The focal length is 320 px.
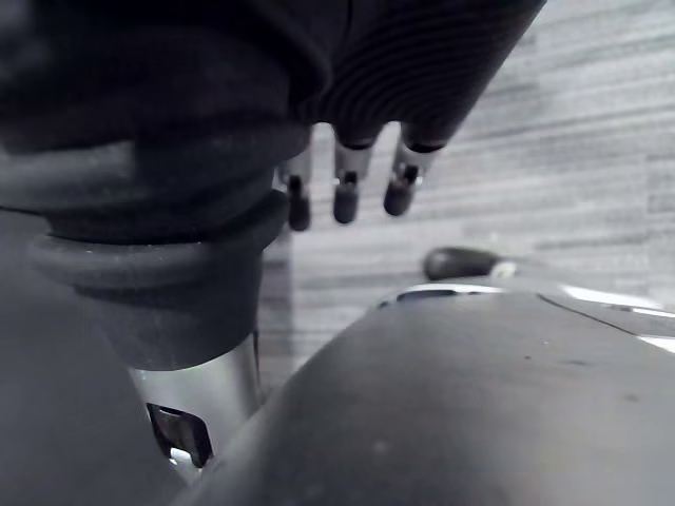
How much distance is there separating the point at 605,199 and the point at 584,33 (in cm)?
25.5

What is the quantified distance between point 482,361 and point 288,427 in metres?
0.067

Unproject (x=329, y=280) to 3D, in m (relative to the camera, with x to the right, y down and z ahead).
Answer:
(0.001, 0.029, 0.607)

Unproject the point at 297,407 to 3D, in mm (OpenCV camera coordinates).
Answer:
(-8, 36, 82)

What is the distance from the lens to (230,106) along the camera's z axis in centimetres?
4.7

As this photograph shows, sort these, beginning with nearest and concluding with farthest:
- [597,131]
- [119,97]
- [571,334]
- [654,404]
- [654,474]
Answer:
[119,97]
[654,474]
[654,404]
[571,334]
[597,131]

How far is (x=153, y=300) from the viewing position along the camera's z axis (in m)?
0.063

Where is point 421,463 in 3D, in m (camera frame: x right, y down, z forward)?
(0.018, 0.038, 0.062)

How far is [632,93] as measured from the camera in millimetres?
453

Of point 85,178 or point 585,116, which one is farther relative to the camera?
point 585,116

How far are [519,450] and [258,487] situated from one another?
0.173ft

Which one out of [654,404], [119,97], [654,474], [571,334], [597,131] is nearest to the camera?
[119,97]

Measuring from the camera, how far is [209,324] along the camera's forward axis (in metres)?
0.070

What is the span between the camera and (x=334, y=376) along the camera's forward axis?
94 mm

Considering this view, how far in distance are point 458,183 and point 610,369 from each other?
47.8 centimetres

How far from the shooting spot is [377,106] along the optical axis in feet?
0.287

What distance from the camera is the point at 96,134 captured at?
0.137 ft

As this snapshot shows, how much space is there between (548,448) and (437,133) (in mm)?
90

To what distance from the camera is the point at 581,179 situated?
473mm

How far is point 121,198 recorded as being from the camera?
0.156ft

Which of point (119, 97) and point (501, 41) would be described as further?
point (501, 41)

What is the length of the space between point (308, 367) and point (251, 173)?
74mm

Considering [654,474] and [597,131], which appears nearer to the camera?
[654,474]
